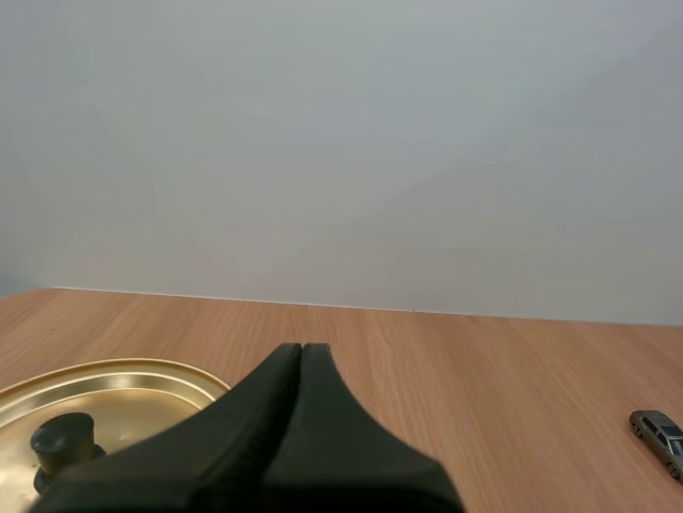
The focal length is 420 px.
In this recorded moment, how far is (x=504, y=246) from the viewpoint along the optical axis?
489mm

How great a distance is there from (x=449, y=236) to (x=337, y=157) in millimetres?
158

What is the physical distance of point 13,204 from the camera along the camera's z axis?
449 millimetres

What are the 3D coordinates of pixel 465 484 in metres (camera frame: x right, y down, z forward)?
(0.082, 0.162, 0.290)

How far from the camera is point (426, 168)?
0.447 meters

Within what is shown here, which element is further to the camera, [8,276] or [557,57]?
[8,276]

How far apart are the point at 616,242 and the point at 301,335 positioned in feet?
1.271

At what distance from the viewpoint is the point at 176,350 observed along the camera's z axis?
0.401 metres

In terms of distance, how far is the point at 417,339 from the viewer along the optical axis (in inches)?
18.10

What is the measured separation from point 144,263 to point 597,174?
1.720ft

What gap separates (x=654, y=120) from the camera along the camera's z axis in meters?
0.436

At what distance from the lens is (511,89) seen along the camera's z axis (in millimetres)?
417

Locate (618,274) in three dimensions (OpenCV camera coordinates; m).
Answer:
(0.334, 0.023, 0.511)

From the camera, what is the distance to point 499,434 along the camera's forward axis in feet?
1.107

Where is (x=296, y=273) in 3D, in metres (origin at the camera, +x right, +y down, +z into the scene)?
(-0.062, 0.021, 0.492)

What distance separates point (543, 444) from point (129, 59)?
0.502 meters

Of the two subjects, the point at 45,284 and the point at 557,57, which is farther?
the point at 45,284

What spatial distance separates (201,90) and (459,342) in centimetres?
37.6

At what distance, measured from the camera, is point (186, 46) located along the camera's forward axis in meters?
0.388

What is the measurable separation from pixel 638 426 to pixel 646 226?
0.251 m
